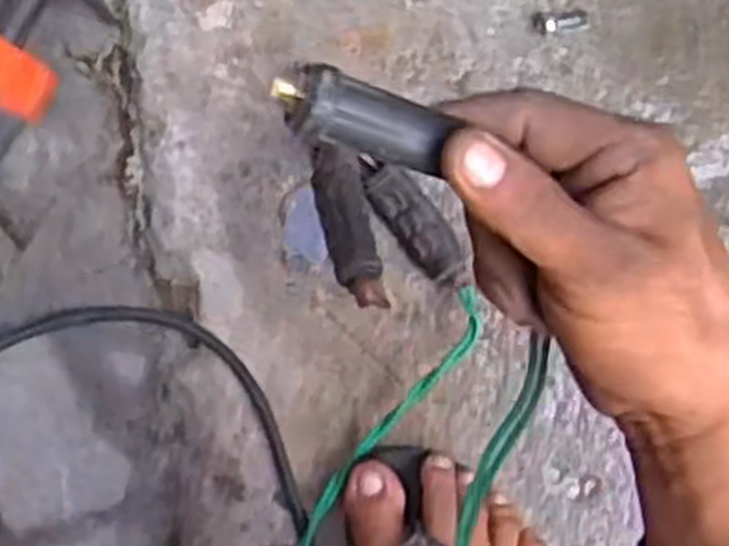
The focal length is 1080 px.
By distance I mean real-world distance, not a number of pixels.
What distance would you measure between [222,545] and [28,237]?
0.691 ft

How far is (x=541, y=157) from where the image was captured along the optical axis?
33.7cm

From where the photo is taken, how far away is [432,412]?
0.64m

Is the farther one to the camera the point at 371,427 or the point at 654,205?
the point at 371,427

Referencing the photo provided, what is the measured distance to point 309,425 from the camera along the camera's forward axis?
25.14 inches

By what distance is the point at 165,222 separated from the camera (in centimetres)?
63.6

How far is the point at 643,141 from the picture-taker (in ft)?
1.09

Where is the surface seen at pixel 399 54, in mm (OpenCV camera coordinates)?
(21, -131, 640)

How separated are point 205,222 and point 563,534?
0.913 feet

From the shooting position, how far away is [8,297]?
0.63 meters

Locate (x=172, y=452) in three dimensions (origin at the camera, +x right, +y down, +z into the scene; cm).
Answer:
(-11.1, 10.4, 63.6)

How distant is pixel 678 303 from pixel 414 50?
1.158 feet

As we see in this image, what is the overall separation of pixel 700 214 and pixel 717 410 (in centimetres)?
6.0

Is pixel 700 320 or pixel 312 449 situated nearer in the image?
pixel 700 320

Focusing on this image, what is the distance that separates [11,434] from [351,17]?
12.35 inches

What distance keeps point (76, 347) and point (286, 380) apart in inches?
4.85

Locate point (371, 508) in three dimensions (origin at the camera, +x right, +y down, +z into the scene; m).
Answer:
(0.004, 0.131, 0.615)

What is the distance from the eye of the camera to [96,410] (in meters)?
0.63

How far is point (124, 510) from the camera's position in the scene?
24.88 inches

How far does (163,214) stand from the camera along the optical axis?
0.64 meters
